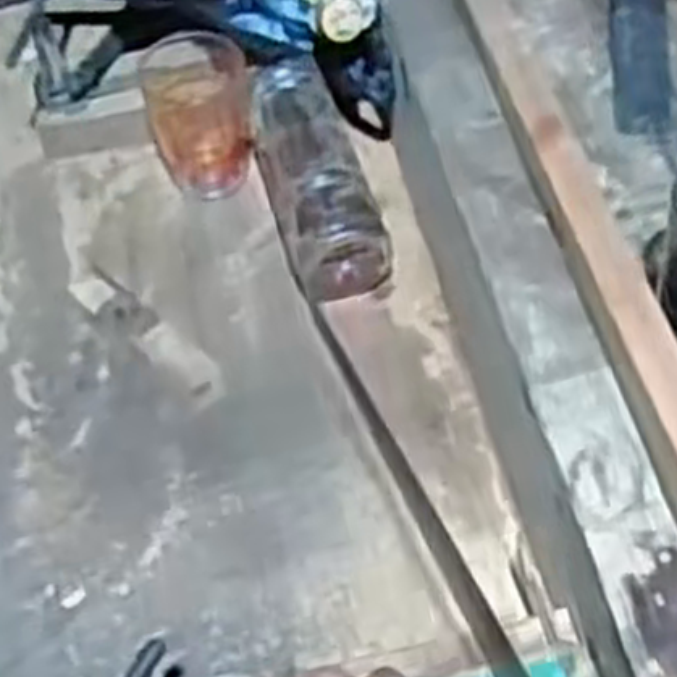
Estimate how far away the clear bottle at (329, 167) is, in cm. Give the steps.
Endpoints: (272, 66), (359, 297)
Physical span ≈ 15.6 cm
Span in the image = sqrt((359 - 272)^2 + (297 - 66)^2) = 247 px
Focal length ≈ 1270 px
Distance from the camera = focal length * physical span / span in the image = 1270 * 15.6 / 247 = 80.2 cm
